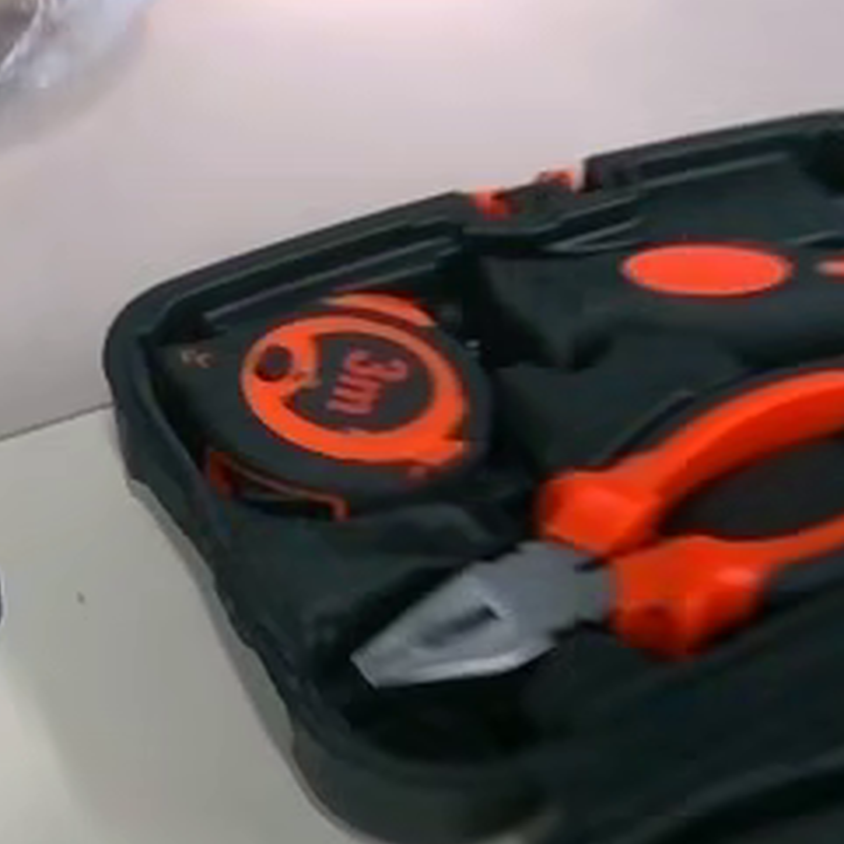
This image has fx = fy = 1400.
the orange-and-black screwdriver seen at [344, 404] depth from viewpoint:
276 millimetres
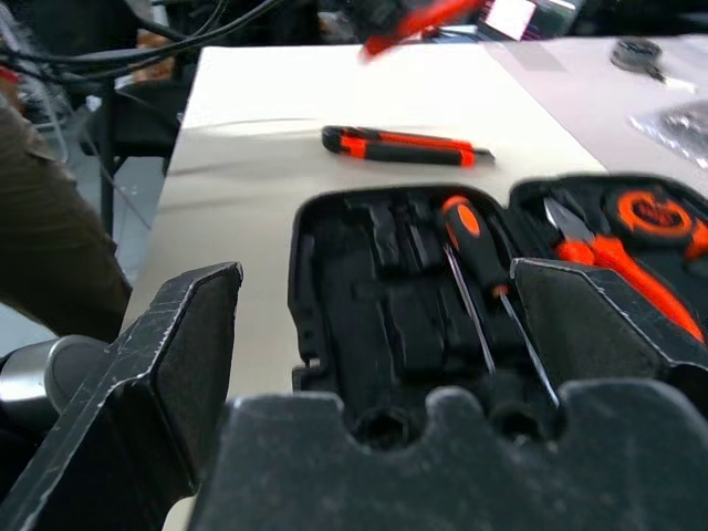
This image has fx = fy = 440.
the slim screwdriver seen at [470, 237] depth from viewpoint:
275 millimetres
